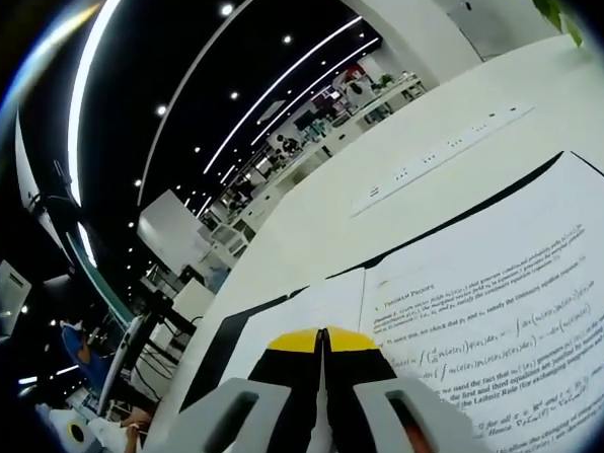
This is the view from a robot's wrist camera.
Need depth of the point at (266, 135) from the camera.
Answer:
Approximately 556.5 cm
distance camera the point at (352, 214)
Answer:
Approximately 27.7 cm
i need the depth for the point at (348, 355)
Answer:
Approximately 7.6 cm
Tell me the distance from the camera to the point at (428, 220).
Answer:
Approximately 15.3 cm
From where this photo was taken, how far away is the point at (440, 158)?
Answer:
Approximately 20.6 cm
